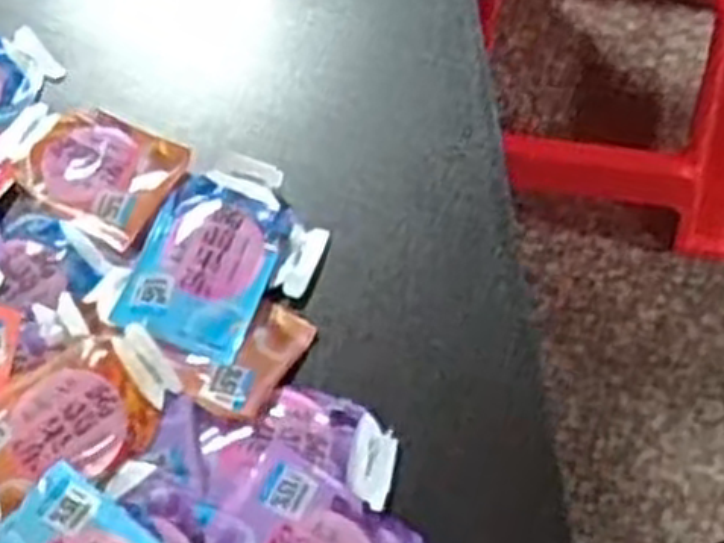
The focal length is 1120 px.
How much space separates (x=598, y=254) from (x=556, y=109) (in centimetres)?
20.0

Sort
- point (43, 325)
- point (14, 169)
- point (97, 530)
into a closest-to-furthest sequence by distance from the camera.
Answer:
point (97, 530), point (43, 325), point (14, 169)

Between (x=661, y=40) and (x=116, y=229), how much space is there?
1.056 metres

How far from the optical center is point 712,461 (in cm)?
112.0

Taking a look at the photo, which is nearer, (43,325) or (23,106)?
(43,325)

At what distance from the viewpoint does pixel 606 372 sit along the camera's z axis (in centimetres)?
116.4

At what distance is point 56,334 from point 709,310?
0.924m

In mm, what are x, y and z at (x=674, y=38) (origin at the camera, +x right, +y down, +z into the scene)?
(369, -277, 1335)

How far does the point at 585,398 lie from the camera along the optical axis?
115.1 centimetres

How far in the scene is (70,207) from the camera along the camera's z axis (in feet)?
1.384

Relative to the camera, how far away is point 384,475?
0.376 metres

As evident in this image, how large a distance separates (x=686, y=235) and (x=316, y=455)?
894 mm

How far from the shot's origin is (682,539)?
3.553 feet

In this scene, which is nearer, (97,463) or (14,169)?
(97,463)

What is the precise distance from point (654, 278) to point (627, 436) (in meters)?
0.176

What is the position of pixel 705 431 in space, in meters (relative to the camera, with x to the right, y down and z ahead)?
(0.339, 0.158, 1.137)

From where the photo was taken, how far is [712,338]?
1.178 m

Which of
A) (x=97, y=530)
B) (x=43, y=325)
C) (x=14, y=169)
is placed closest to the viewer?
(x=97, y=530)

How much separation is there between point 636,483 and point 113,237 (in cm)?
81.0

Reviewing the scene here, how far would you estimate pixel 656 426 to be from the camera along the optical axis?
3.737ft

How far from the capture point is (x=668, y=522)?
1089mm

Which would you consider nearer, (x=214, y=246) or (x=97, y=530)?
(x=97, y=530)

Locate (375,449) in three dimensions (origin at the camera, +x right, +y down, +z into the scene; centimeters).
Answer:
(0.4, 6.0, 37.9)
